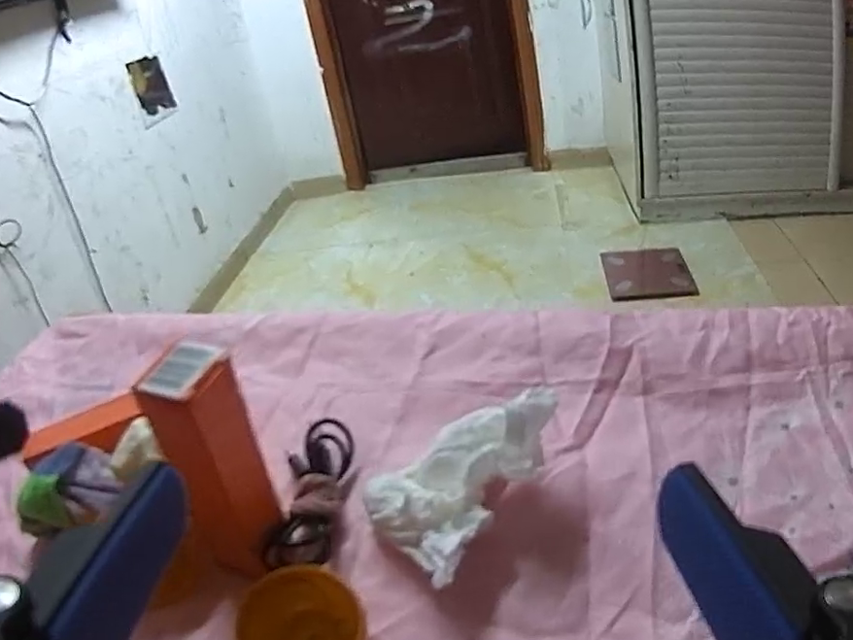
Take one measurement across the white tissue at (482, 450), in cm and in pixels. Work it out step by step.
True size ~ 7.6 cm
Edges: (396, 546), (540, 387)
Apparent size = sqrt((540 - 396)**2 + (546 - 387)**2) = 215 px
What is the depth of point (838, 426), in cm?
20.3
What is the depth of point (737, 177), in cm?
185.0
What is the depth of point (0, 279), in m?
1.09
